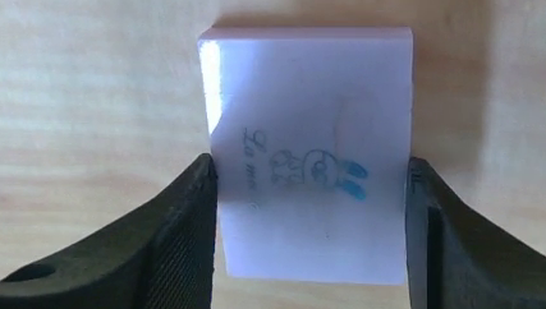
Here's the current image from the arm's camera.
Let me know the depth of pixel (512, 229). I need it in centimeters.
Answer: 15.4
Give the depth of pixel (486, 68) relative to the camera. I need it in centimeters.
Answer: 13.1
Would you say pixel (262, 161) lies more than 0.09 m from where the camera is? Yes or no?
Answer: Yes
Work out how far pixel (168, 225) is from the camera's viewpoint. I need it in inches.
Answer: 3.9
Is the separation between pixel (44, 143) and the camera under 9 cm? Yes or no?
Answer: No
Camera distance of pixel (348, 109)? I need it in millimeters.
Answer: 133
